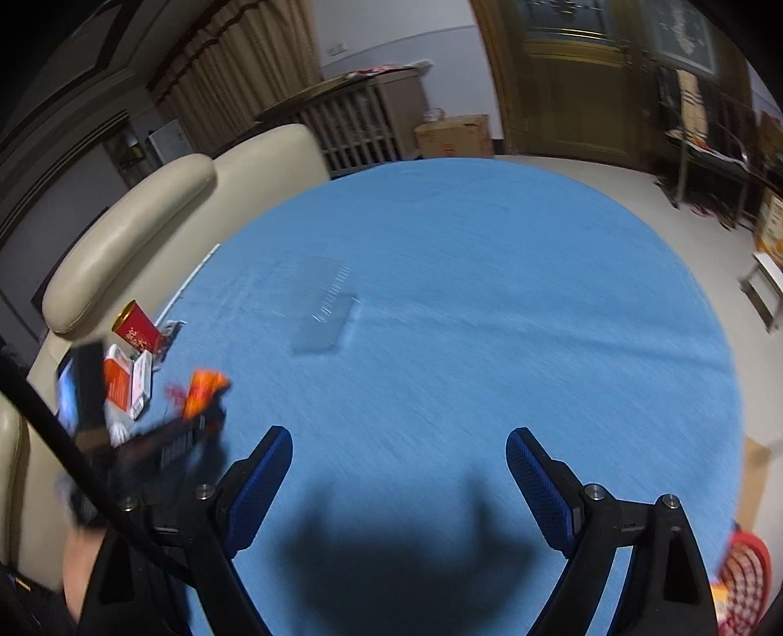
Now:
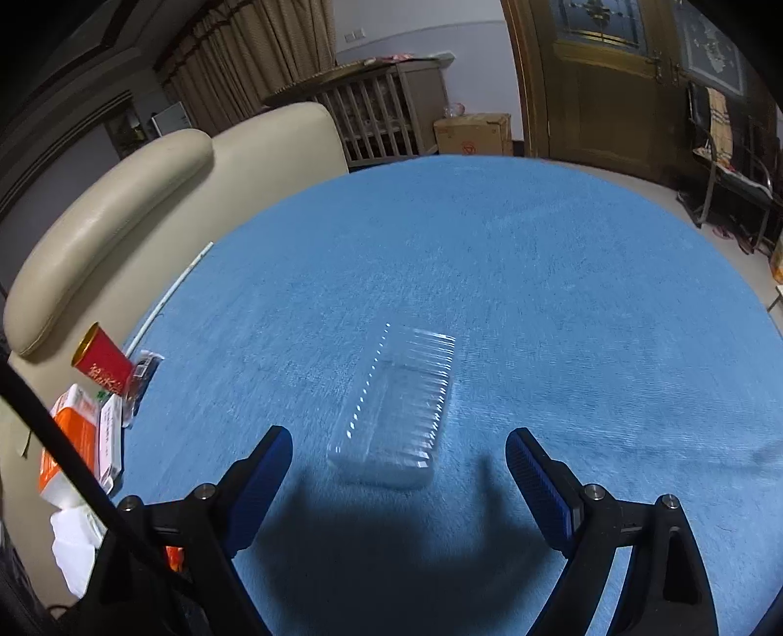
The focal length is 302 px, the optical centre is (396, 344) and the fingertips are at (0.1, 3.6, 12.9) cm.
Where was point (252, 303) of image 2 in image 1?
[255, 288]
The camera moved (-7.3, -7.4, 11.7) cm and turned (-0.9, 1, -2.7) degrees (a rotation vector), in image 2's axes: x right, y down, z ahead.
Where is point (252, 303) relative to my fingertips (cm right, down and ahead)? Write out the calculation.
Match in image 1: (255, 288)
Lens distortion: too large to triangulate
Depth by eye ~ 28.3 cm
Right of the camera ~ -14.8 cm
Down from the camera ~ -4.3 cm
Offset = (right, down, depth) - fingertips = (-14.8, -4.3, 28.3) - (0.1, 3.6, 12.9) = (-14.9, -7.9, 15.4) cm
Between the fingers? no
